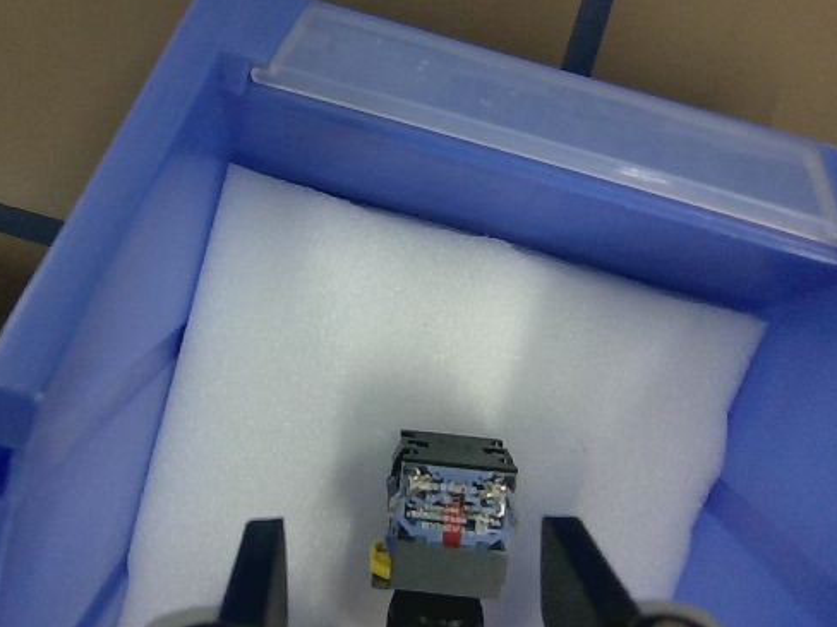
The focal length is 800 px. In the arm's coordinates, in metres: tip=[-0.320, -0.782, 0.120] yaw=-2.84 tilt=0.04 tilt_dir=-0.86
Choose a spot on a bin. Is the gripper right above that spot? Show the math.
Bin: pixel (770, 223)
Spot straight below the gripper: (400, 456)
Error right in the picture ≈ 0.096 m
Error up in the picture ≈ 0.066 m
Picture right, in the arm's axes = (cos(yaw), sin(yaw)) = (cos(-2.84), sin(-2.84)) = (-0.955, -0.297)
Picture up, in the arm's axes = (-sin(yaw), cos(yaw)) = (0.297, -0.955)
Move = error right * picture right + error up * picture up = 0.096 * (-0.955, -0.297) + 0.066 * (0.297, -0.955) = (-0.072, -0.092) m
Target = tip + move = (-0.320, -0.782) + (-0.072, -0.092) = (-0.392, -0.874) m
Distance to move = sqrt((-0.072)^2 + (-0.092)^2) = 0.117 m
Lined up (within 0.02 m)? 0.117 >= 0.02, so no
